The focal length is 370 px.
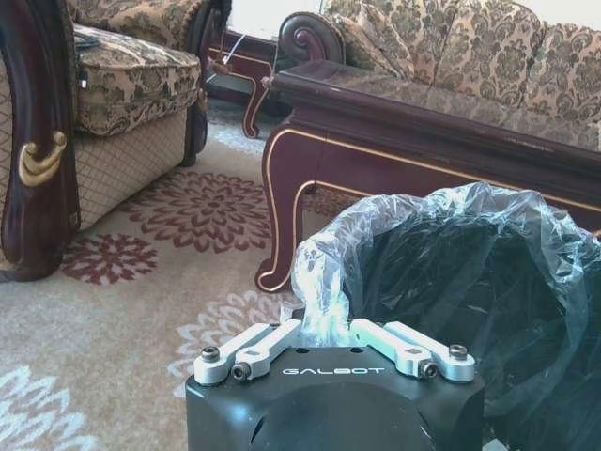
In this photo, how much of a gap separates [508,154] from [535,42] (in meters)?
1.92

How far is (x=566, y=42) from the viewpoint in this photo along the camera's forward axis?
2021 millimetres

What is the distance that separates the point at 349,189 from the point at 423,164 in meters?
0.15

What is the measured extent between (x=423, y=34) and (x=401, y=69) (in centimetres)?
52.9

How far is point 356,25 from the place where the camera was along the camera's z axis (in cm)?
170.9

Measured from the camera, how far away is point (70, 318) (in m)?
0.71

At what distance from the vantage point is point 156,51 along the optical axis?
3.213 ft

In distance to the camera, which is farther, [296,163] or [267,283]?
[267,283]

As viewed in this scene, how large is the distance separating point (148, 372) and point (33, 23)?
0.60m

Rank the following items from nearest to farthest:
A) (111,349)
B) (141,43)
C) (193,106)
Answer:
(111,349)
(141,43)
(193,106)

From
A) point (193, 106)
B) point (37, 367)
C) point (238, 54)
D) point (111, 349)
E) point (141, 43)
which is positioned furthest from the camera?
point (238, 54)

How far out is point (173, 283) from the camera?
0.86 meters

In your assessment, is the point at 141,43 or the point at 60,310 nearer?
the point at 60,310

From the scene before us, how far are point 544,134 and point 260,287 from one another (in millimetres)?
675

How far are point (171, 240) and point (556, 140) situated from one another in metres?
0.91

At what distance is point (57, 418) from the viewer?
0.54 meters

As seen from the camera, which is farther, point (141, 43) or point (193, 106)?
point (193, 106)

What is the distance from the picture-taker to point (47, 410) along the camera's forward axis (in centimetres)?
54.9

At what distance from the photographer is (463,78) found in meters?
2.13

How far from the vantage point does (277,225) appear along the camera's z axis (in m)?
0.83

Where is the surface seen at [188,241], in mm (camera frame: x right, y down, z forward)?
(-312, 30, 1017)

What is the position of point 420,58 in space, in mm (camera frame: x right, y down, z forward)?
(683, -993, 2115)

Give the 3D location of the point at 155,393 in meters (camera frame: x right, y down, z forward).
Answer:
(-0.244, 0.270, 0.612)
